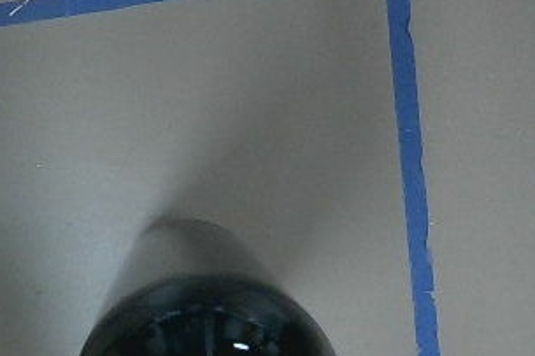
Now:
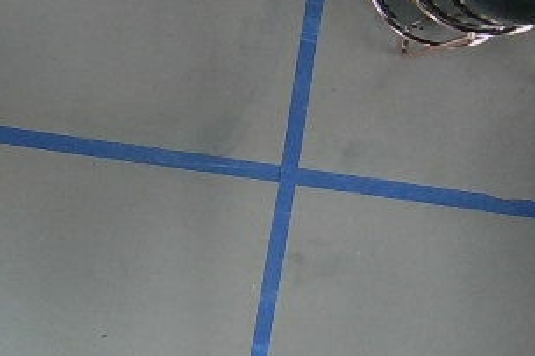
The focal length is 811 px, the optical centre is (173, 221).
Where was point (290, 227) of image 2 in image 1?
out of view
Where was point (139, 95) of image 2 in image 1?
out of view
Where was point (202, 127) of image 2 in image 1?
out of view
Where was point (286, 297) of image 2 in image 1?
out of view
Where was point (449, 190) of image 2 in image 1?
out of view
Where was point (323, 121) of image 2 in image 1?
out of view
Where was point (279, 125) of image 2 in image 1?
out of view
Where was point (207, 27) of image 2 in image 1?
out of view
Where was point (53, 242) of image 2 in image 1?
out of view
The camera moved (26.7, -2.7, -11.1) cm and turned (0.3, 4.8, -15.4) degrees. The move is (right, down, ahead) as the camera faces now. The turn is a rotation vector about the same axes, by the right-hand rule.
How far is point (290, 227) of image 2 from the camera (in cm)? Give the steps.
Match in image 1: out of view, so can't triangulate
Depth by eye ~ 47.1 cm
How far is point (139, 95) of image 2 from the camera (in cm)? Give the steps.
Match in image 1: out of view, so can't triangulate
Depth by eye ~ 46.3 cm
